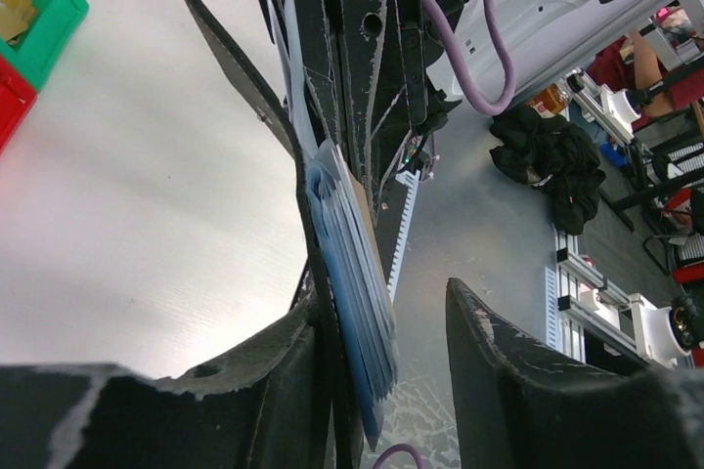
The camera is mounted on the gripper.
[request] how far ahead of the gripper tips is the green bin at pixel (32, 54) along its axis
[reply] Approximately 10.8 in.
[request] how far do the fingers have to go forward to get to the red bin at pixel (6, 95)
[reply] Approximately 8.9 in.
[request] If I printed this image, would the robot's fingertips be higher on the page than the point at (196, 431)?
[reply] Yes.
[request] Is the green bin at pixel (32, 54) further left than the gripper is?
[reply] Yes.
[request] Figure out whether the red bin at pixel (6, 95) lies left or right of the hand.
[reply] Left.
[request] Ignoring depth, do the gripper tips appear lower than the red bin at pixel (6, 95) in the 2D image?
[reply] Yes.
